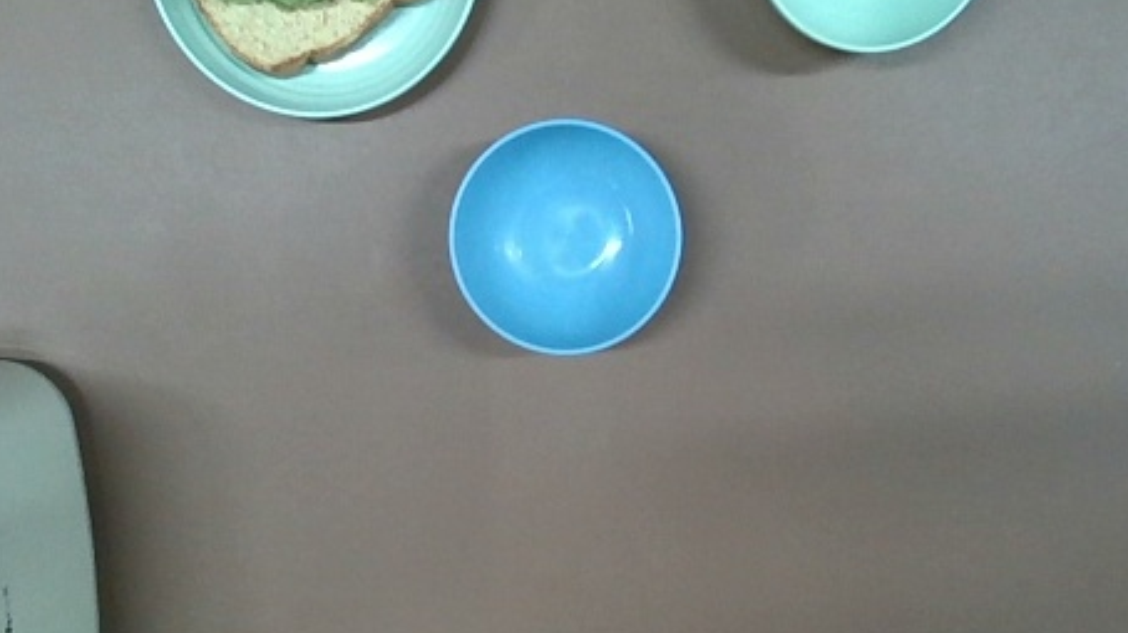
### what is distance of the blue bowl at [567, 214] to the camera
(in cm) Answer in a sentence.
From the look of it, the blue bowl at [567, 214] is 59.1 cm from the camera.

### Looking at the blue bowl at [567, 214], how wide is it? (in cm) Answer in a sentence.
Side to side, the width of the blue bowl at [567, 214] is about 13.5 cm.

